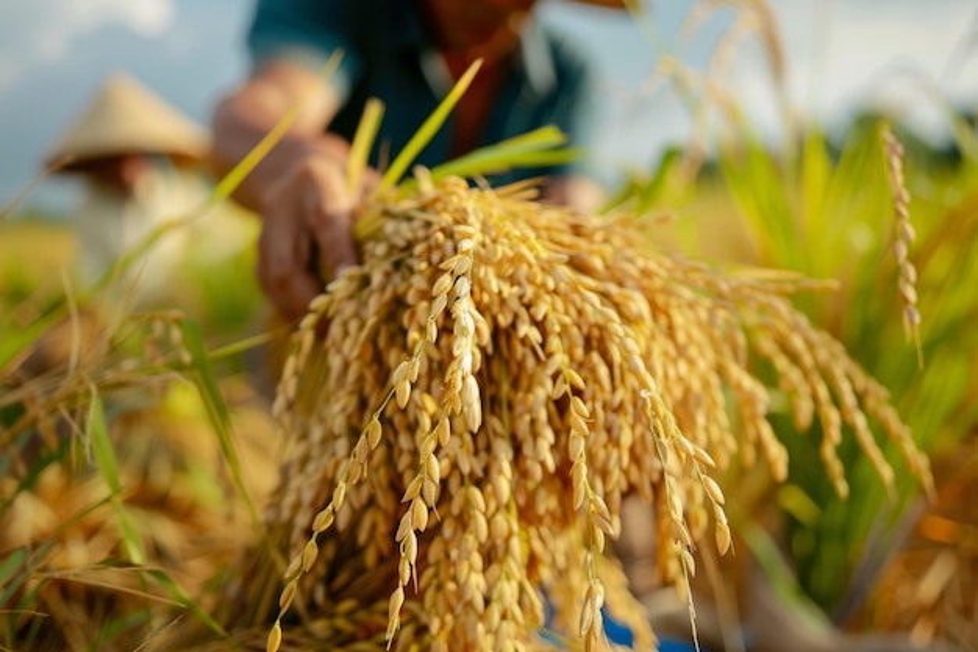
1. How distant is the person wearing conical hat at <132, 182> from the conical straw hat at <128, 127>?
~18 centimetres.
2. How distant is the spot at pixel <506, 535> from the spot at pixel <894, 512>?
~79 centimetres.
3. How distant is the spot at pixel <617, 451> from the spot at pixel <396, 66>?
~119 centimetres.
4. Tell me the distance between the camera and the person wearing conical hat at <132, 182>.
~384 centimetres.
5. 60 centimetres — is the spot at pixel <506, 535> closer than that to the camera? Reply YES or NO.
NO.
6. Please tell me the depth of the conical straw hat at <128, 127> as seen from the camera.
~372 centimetres.
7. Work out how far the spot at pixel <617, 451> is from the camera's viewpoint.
~149 centimetres.
